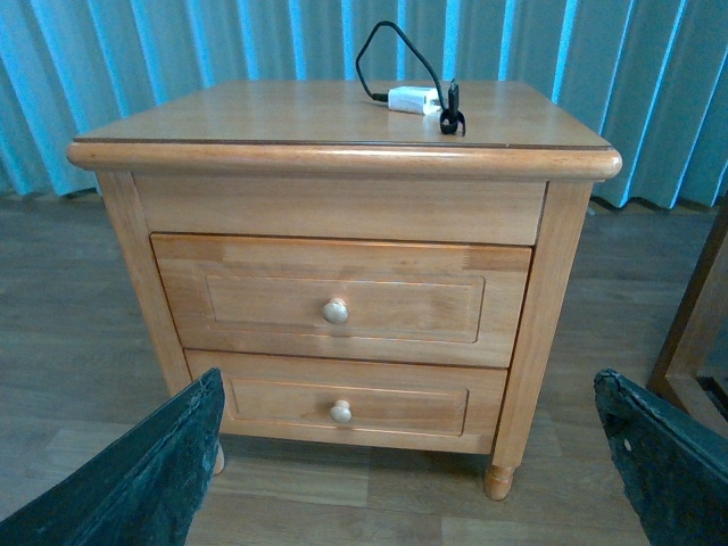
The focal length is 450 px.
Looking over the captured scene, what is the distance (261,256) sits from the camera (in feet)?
1.460

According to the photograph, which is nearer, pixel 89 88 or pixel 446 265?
pixel 446 265

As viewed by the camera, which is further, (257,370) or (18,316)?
(18,316)

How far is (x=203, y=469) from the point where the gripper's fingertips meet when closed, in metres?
0.044

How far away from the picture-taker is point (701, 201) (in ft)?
4.416

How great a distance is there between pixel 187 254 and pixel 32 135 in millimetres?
1482

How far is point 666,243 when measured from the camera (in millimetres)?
1233

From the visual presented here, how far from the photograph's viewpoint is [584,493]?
0.627 metres

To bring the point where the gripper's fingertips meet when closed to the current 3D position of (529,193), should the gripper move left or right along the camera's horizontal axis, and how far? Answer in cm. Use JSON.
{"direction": "right", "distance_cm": 13.3}

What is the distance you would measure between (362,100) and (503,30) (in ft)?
2.978

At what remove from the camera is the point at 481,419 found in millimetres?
532

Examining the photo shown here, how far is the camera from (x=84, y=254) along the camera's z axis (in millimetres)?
1242

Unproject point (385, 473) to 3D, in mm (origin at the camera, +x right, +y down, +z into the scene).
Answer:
(29, 285, 659)

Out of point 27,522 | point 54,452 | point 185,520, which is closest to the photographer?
point 27,522

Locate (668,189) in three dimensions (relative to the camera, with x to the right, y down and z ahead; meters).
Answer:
(0.908, -0.268, 1.343)

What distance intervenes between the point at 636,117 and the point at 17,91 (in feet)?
6.161

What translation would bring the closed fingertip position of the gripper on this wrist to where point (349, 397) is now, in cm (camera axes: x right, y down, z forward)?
(-2.6, 11.8, 43.5)

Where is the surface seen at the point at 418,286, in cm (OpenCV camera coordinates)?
(5.2, 0.7, 44.2)

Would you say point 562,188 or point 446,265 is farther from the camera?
point 446,265

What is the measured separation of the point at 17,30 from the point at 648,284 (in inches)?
74.58

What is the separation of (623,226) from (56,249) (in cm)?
164.2

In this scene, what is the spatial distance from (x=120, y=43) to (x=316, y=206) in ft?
4.373

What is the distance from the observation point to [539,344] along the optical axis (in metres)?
0.464

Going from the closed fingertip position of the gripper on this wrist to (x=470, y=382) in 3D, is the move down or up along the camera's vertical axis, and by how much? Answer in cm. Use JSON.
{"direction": "down", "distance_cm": 9.3}

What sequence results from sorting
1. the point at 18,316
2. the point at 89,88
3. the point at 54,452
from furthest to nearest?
1. the point at 89,88
2. the point at 18,316
3. the point at 54,452

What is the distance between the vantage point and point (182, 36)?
1.329 meters

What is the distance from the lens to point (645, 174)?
138.0 cm
